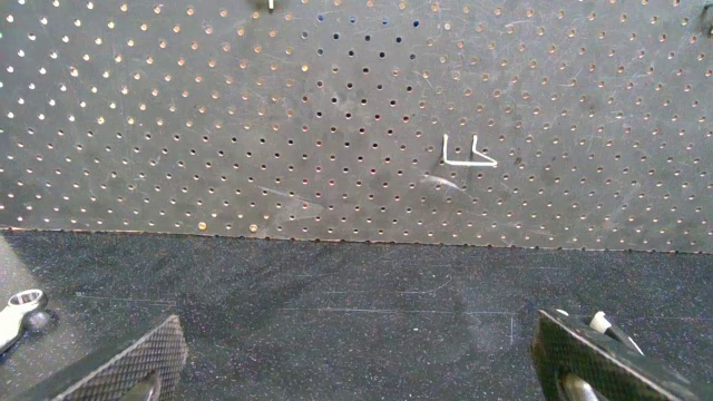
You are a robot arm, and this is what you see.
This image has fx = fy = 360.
Prompt: what's the side-to-side gap from the fingers to the wrench
I need it in cm. Roughly is fine. Say it as you would aloud.
Response: left twenty-seven centimetres

Prompt: If you want to line up with the pegboard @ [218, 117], is it a left or a right move?
Response: left

Prompt: Along the approach axis only, how far from the fingertips to the pegboard, in cm? Roughly is fine. Say it as you would aloud.
Response: twenty-four centimetres

Prompt: Can you tell how far the wrench is from the camera, in cm? Roughly is fine. Say it as you would aloud.
Response: twenty-nine centimetres

